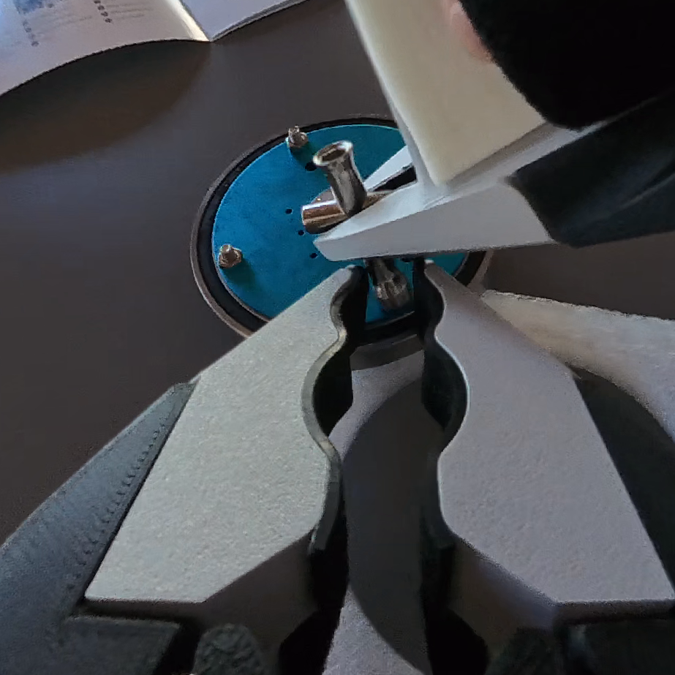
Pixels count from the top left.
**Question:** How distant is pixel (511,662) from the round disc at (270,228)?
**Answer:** Roughly 14.5 centimetres

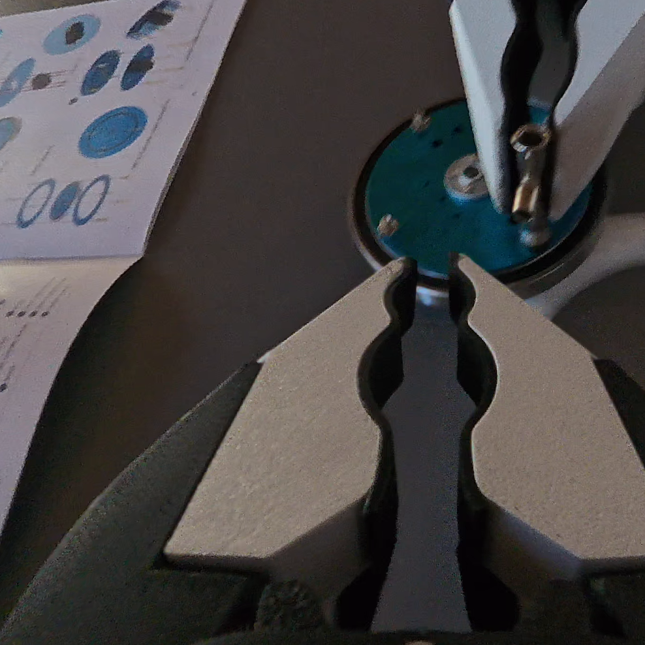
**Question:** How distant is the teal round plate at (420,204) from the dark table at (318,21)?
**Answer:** Roughly 18.1 centimetres

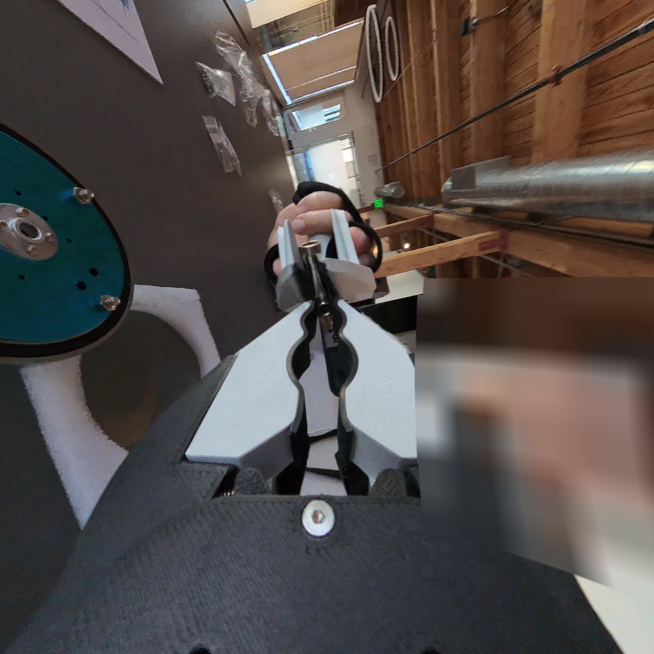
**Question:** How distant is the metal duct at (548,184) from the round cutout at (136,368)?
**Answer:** Roughly 263.9 centimetres

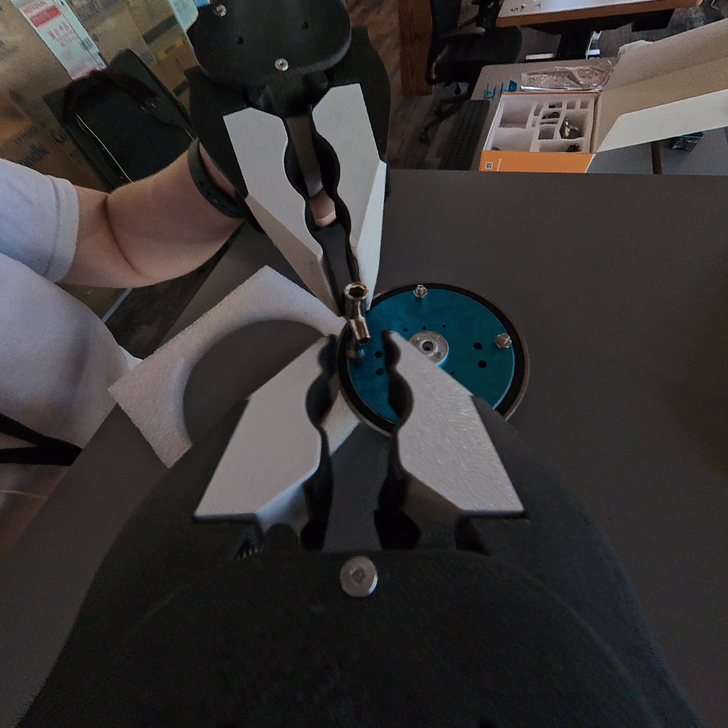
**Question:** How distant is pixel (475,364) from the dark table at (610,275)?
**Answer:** Roughly 11.5 centimetres

